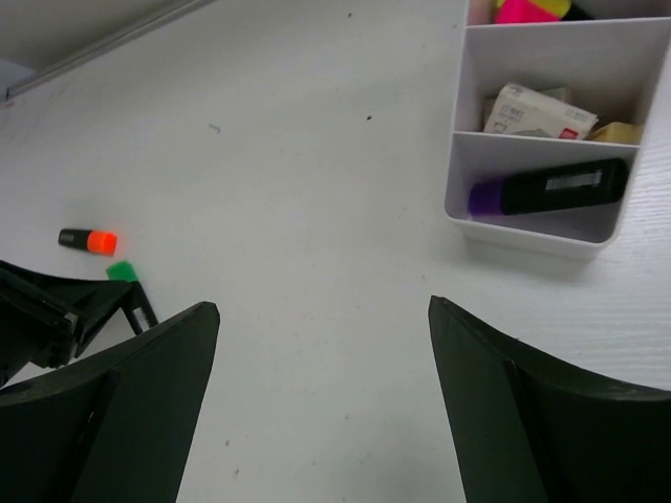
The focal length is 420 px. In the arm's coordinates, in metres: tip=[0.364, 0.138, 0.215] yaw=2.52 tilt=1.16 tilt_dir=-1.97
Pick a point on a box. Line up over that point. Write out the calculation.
Box: at (522, 112)
Going straight down, the gripper lands at: (446, 329)
Offset right in the image ≈ 0.072 m
Offset up in the image ≈ 0.121 m
Image right, in the arm's axes = (cos(yaw), sin(yaw)) = (cos(2.52), sin(2.52)) = (-0.813, 0.582)
Image up, in the arm's axes = (-sin(yaw), cos(yaw)) = (-0.582, -0.813)
Move = offset right × image right + offset up × image up = 0.072 × (-0.813, 0.582) + 0.121 × (-0.582, -0.813) = (-0.129, -0.056) m
New position = tip + move = (0.364, 0.138) + (-0.129, -0.056) = (0.235, 0.082) m
Distance to move = √((-0.129)² + (-0.056)²) = 0.141 m
Lined up before moving (within 0.02 m)? 0.141 ≥ 0.02, so no
